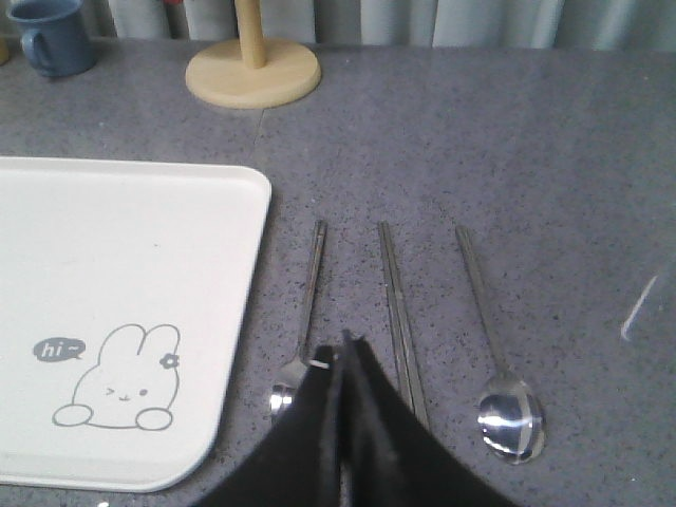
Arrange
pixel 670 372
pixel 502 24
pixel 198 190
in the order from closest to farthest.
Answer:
pixel 670 372 < pixel 198 190 < pixel 502 24

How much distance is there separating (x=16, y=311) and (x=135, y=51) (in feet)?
1.305

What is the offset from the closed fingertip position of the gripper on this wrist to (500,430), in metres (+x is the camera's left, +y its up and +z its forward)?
(-0.090, -0.074, 0.178)

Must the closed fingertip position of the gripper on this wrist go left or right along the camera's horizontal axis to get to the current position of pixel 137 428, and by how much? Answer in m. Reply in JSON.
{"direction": "left", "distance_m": 0.113}

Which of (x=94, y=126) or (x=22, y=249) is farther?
(x=94, y=126)

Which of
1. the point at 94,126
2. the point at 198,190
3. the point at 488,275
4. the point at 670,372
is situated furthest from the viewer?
the point at 94,126

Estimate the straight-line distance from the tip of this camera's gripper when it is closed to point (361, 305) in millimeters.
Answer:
241

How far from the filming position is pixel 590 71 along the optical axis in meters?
0.598

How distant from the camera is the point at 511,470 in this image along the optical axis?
0.916 feet

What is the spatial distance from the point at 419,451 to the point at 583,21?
0.684 m

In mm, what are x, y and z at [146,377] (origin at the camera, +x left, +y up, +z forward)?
(114, -82, 316)

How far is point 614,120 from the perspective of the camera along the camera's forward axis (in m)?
0.522

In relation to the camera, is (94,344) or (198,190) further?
(198,190)

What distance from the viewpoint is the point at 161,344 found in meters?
0.333

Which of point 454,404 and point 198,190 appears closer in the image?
point 454,404

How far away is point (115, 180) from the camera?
0.450 metres

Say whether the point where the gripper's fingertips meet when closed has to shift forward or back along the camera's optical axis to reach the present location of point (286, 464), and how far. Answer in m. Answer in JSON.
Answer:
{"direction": "back", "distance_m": 0.046}

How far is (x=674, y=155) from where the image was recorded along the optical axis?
0.481 m

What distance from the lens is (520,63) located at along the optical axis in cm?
61.1

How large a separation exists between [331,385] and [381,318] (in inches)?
10.22

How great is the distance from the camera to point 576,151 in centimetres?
48.5

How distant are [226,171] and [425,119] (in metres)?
0.210

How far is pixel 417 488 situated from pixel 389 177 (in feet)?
1.330

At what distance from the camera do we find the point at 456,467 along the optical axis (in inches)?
2.72

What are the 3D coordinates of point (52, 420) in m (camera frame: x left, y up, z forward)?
(0.160, -0.101, 0.296)

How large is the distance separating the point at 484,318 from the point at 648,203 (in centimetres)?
19.9

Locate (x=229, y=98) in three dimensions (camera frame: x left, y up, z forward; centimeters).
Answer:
(10.8, 14.7, 53.8)
